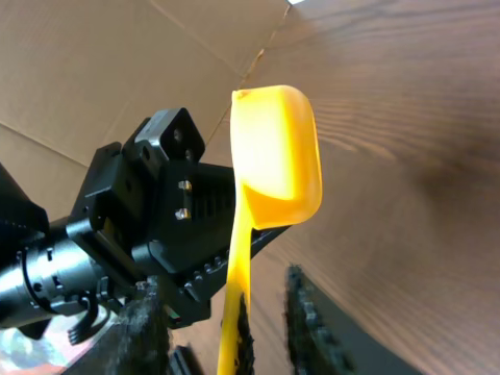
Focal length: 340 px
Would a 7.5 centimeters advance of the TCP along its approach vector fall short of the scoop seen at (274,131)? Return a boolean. false
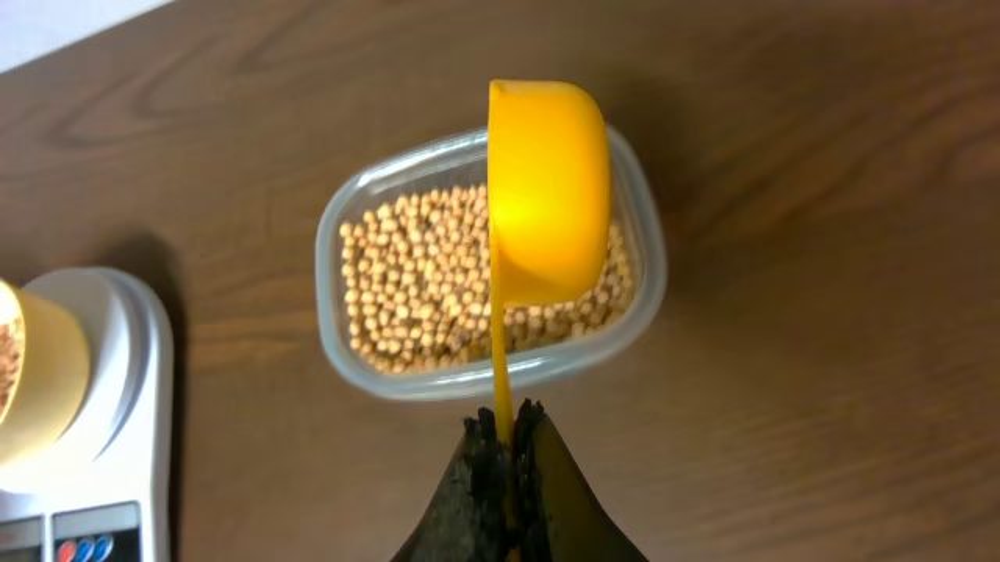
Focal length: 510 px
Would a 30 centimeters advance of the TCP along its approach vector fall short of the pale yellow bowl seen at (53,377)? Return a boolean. false
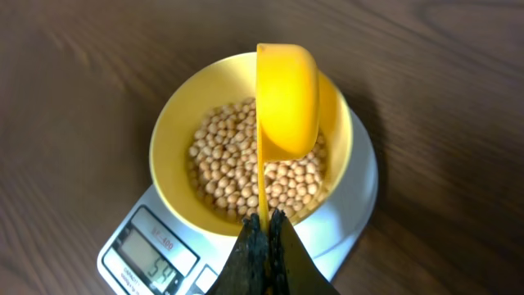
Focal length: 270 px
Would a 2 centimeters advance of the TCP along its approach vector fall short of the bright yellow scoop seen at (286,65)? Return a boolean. true
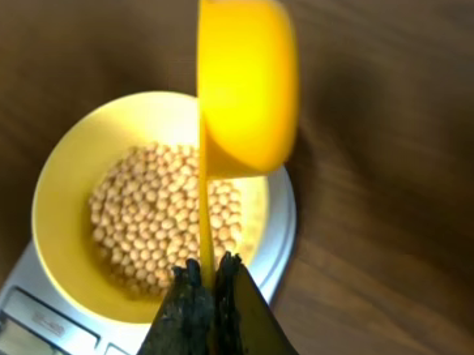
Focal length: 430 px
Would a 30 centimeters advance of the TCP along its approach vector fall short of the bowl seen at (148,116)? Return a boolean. false
